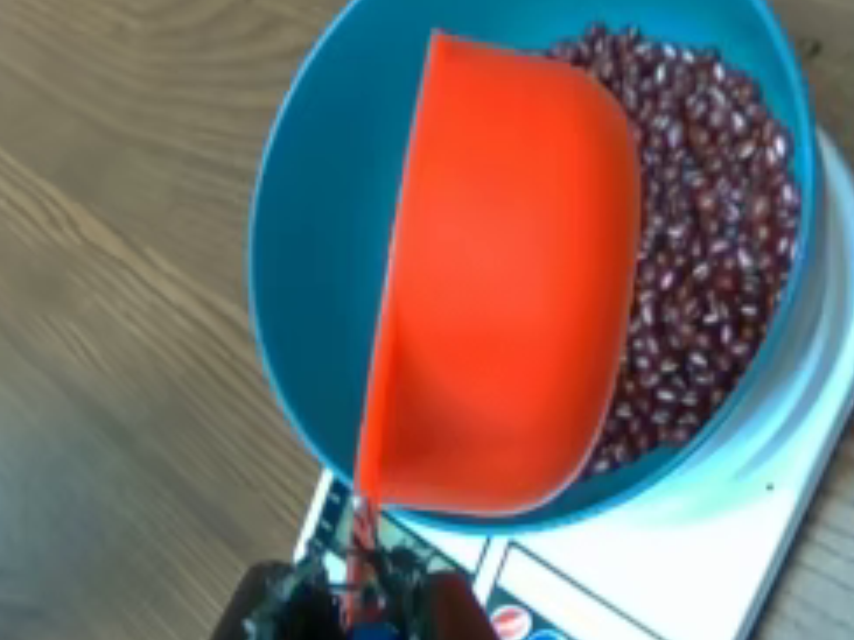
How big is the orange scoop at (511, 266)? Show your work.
Physical size ≈ 5.5 cm
Opposite edges: (472, 511), (544, 62)
Size in pixels = sqrt((544 - 472)^2 + (511 - 62)^2) = 455 px
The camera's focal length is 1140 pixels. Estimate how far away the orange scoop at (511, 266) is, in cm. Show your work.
Distance from the camera = focal length * physical size / size in pixels = 1140 * 5.5 / 455 = 13.8 cm
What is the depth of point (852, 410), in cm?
32.6
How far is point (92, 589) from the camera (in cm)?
48.9
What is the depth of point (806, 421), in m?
0.311
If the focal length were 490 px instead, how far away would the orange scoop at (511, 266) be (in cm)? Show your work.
Distance from the camera = focal length * physical size / size in pixels = 490 * 5.5 / 455 = 5.9 cm
